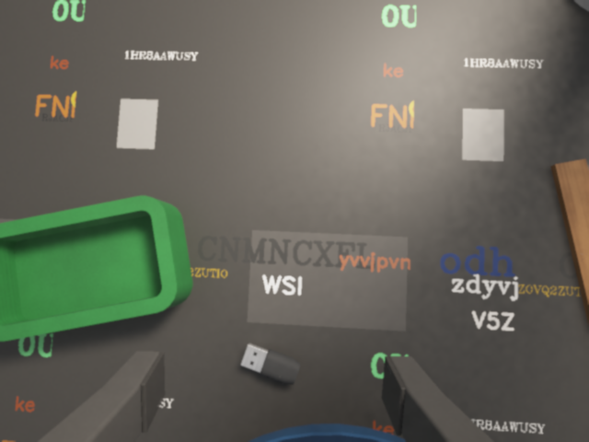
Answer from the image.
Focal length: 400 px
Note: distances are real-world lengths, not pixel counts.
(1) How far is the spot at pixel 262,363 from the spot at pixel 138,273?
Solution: 87 millimeters
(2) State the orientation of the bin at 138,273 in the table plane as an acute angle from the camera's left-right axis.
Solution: 11 degrees
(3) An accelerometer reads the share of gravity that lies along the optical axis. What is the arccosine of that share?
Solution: 6 degrees
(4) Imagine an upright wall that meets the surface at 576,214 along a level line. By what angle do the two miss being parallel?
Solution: 90 degrees
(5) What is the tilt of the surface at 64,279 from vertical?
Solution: 90 degrees
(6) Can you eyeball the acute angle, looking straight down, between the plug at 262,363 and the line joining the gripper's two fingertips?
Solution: 18 degrees
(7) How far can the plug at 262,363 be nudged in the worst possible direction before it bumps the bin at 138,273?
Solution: 45 millimeters
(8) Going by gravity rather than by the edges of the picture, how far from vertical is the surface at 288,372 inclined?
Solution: 83 degrees
